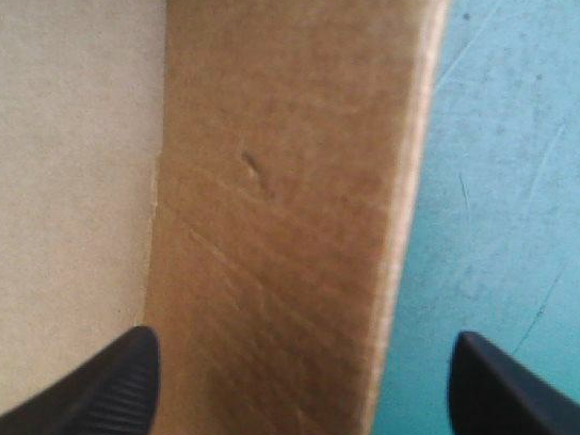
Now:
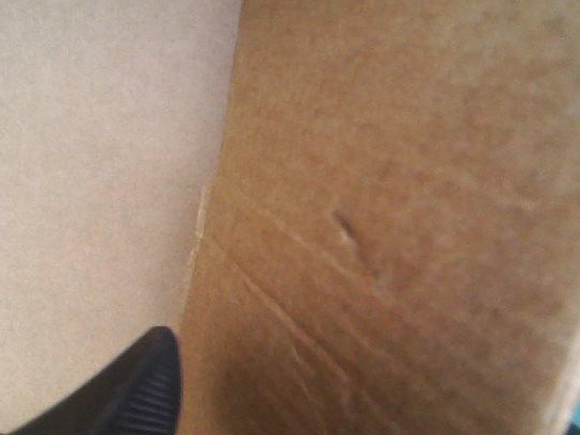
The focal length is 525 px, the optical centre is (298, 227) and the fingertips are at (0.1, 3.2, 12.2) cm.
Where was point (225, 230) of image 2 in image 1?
[172, 193]
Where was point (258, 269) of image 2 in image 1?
[197, 219]
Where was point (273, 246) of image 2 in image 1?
[206, 196]
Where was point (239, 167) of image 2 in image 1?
[177, 135]
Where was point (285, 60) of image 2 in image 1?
[198, 33]
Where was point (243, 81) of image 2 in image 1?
[172, 59]
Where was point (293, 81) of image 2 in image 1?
[205, 50]
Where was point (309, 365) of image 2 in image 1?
[238, 286]
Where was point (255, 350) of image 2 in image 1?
[200, 288]
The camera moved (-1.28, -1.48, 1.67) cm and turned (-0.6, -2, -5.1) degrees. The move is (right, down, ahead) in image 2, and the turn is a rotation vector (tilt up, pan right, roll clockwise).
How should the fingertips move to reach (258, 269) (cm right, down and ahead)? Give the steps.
Match in image 1: (197, 219)
Lens distortion: small
Corrected for the turn = (197, 219) rotated by (0.6, 2, 5.1) degrees = (217, 205)
Shift in y = 205 - 269 = -64 px
Pixels from centre = 205 - 227 = -22 px
Depth = (focal length * move down - pixels from centre * move ahead) / shift = (525 * (-1.48) - (-22) * 1.67) / (-64) = (-777 - (-36.74)) / (-64) = -740.26 / (-64) = 11.6 cm
Right of the camera = (x - centre x) * depth / focal length = (258 - 298) * 11.6 / 525 = -0.9 cm
Down from the camera = (y - centre y) * depth / focal length = (269 - 227) * 11.6 / 525 = 0.9 cm
From the fingertips = (right, down, depth) - fingertips = (-0.9, 0.9, 11.6) - (0.1, 3.2, 12.2) = (-1.0, -2.3, -0.6) cm
Between the fingers? no
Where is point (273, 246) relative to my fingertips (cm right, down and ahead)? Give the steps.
Match in image 1: (206, 196)
Lens distortion: small
Corrected for the turn = (206, 196) rotated by (0.6, 2, 5.1) degrees = (228, 183)
Shift in y = 183 - 246 = -63 px
Pixels from centre = 183 - 227 = -44 px
Depth = (focal length * move down - pixels from centre * move ahead) / shift = (525 * (-1.48) - (-44) * 1.67) / (-63) = (-777 - (-73.48)) / (-63) = -703.52 / (-63) = 11.2 cm
Right of the camera = (x - centre x) * depth / focal length = (273 - 298) * 11.2 / 525 = -0.5 cm
Down from the camera = (y - centre y) * depth / focal length = (246 - 227) * 11.2 / 525 = 0.4 cm
From the fingertips = (right, down, depth) - fingertips = (-0.5, 0.4, 11.2) - (0.1, 3.2, 12.2) = (-0.6, -2.8, -1.0) cm
Between the fingers? no
